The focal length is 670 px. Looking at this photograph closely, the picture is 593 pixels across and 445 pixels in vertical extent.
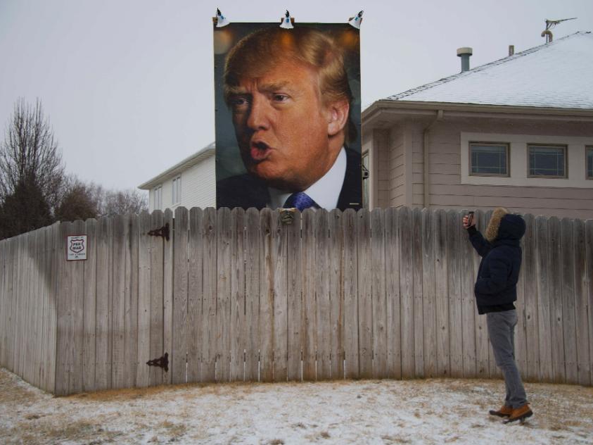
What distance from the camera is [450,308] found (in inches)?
315

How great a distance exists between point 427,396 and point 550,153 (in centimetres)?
769

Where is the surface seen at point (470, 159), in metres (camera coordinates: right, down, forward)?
(3.31, -1.20, 12.70)

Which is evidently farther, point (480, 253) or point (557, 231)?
point (557, 231)

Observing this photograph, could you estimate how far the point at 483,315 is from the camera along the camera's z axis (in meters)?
8.05

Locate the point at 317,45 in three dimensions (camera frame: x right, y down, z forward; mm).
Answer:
(394, -3295, 12463)

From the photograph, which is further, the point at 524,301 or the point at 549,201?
the point at 549,201

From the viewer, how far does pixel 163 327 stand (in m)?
7.65

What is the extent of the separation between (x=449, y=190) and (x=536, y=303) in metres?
4.61

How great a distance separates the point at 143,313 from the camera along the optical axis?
25.1 ft

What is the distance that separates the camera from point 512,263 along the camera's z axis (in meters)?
6.09

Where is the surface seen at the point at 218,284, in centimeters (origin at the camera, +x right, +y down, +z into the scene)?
(-90, 71, 776)

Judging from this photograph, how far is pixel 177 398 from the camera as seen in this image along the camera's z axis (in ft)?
22.8

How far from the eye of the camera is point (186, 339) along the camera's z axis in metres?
7.65

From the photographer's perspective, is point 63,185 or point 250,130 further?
point 63,185

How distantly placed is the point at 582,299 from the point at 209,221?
4.69 meters

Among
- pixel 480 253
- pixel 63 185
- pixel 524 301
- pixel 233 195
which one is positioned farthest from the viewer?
pixel 63 185

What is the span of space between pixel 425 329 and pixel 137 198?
69.7m

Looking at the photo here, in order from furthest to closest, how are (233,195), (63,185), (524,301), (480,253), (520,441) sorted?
(63,185) > (233,195) > (524,301) > (480,253) > (520,441)

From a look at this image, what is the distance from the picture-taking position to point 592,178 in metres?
12.9

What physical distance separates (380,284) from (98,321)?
10.7 ft

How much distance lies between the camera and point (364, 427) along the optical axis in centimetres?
586

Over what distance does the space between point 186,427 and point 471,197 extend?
8.20 m
